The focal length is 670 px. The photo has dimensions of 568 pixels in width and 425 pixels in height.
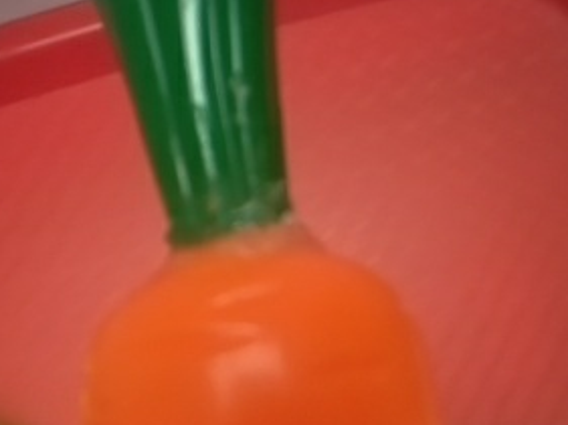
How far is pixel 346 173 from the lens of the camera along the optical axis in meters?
0.210

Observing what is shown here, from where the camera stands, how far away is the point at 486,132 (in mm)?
214

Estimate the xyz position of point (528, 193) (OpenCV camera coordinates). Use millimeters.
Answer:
(77, -7, 211)

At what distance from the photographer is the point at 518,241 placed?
0.207 meters

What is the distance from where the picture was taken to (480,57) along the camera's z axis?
0.219 meters

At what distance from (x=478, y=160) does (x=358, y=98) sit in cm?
4.2

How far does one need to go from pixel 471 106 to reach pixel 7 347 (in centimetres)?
16.1

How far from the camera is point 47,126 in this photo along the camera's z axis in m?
0.210

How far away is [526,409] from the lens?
196mm

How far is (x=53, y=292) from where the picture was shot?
198 millimetres

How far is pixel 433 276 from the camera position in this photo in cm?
20.4

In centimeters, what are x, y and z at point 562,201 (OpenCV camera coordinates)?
(8.8, -0.4, 21.0)

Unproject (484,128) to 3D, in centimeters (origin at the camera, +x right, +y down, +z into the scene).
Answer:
(6.3, -2.7, 21.5)

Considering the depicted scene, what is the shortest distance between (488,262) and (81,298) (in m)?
0.124

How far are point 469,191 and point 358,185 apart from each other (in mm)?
35

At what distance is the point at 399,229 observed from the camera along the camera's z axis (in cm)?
20.7

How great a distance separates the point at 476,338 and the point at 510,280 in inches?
0.84

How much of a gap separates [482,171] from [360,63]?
0.167 feet
